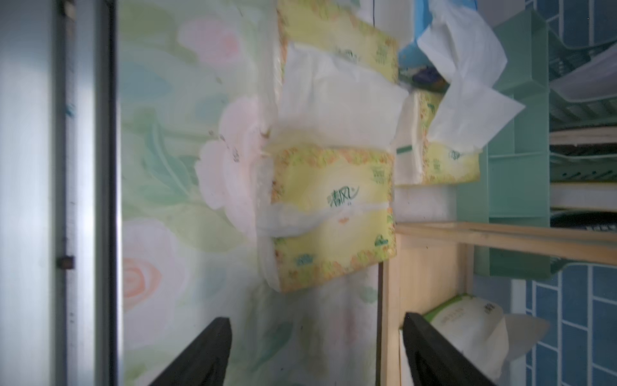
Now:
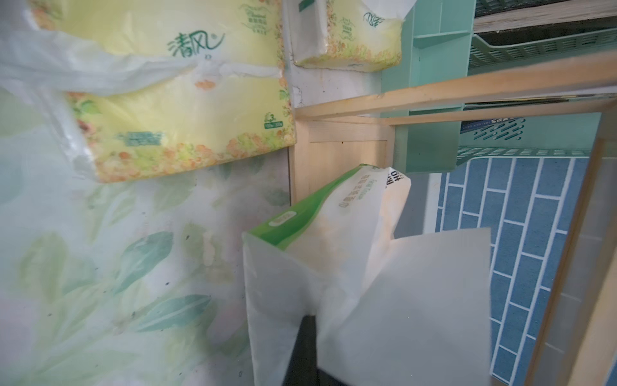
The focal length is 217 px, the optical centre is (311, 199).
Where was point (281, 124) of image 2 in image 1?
[386, 241]
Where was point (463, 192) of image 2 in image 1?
[559, 296]
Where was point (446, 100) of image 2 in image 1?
[554, 255]
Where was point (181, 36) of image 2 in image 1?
[334, 192]
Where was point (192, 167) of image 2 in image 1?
[329, 279]
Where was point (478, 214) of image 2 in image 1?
[586, 328]
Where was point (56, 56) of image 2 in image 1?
[278, 216]
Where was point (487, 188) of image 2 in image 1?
[593, 296]
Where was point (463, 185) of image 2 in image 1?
[557, 288]
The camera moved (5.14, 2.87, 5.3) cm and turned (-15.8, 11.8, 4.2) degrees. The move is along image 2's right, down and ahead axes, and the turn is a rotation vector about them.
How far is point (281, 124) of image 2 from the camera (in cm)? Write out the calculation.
In image 1: (386, 241)
Lens distortion: small
Without the rotation = (386, 241) rotated by (15.8, -11.8, -4.2) degrees = (338, 176)
Disparity in x = 338 − 281 = 57 px
Pixels from centre = 338 − 311 = 27 px
Depth = (focal length × move right − pixels from centre × move ahead) ÷ disparity = (217 × 5.14 − 27 × 5.3) ÷ 57 = (1115.38 − 143.1) ÷ 57 = 972.28 ÷ 57 = 17.1 cm
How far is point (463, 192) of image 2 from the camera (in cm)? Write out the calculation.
In image 1: (559, 296)
Lens distortion: small, but non-square pixels can throw off triangulation
Estimated depth ≈ 54.2 cm
